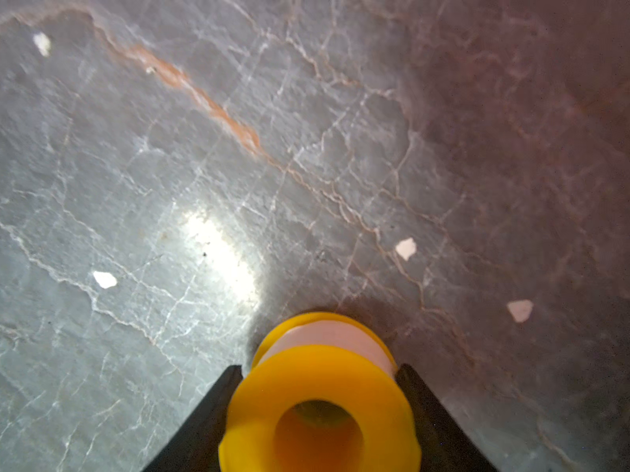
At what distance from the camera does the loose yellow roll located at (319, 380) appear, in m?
About 0.075m.
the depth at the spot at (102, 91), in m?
About 0.092m.
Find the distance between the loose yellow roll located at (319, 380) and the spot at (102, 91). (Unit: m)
About 0.115m.
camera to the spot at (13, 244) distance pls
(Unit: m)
About 0.103m.
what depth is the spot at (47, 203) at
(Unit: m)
About 0.100m.
